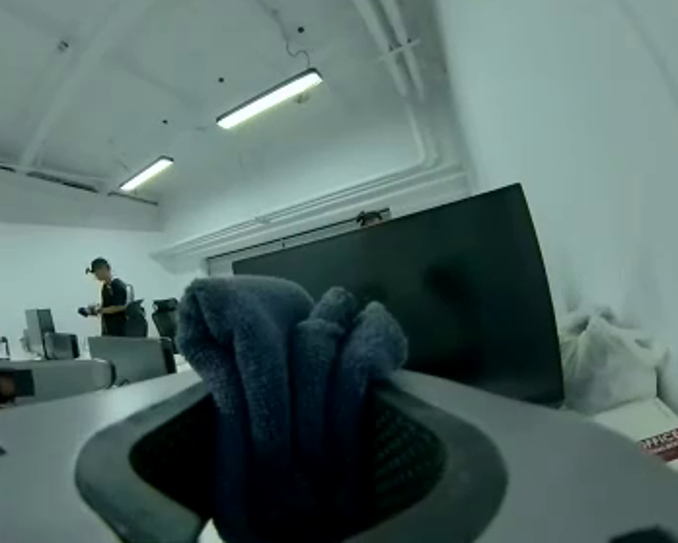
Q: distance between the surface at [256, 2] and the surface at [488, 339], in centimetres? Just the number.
286.5
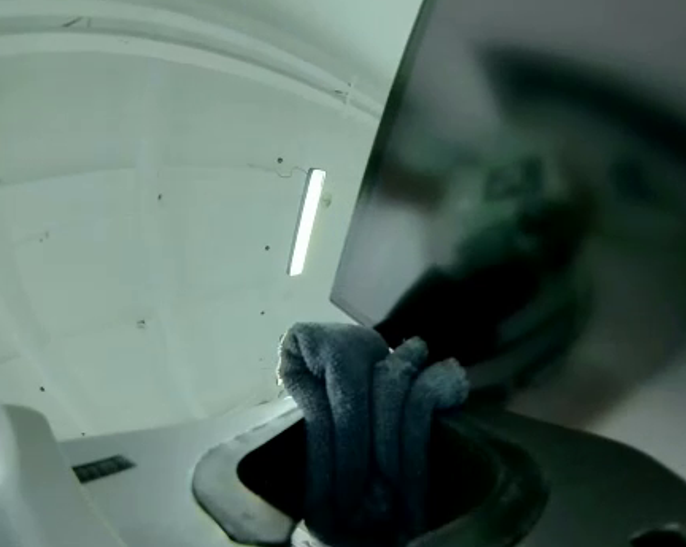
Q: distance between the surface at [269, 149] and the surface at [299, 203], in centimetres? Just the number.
81.3
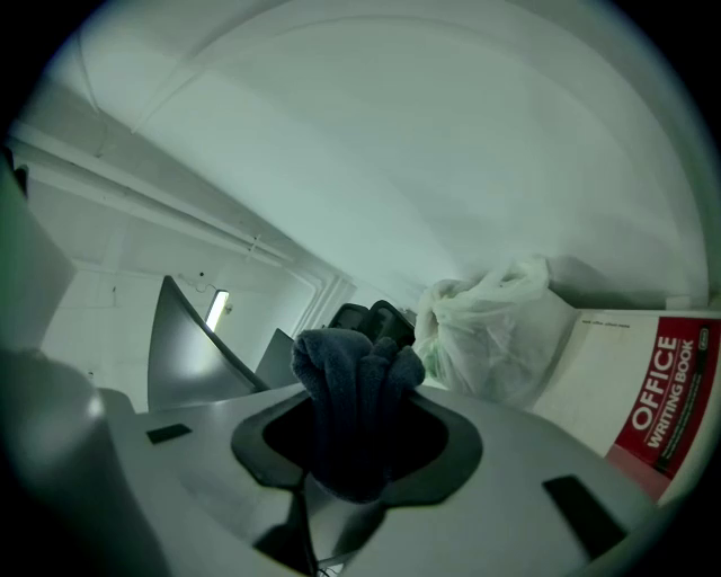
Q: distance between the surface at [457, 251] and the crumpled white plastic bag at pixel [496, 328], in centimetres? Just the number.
16.7
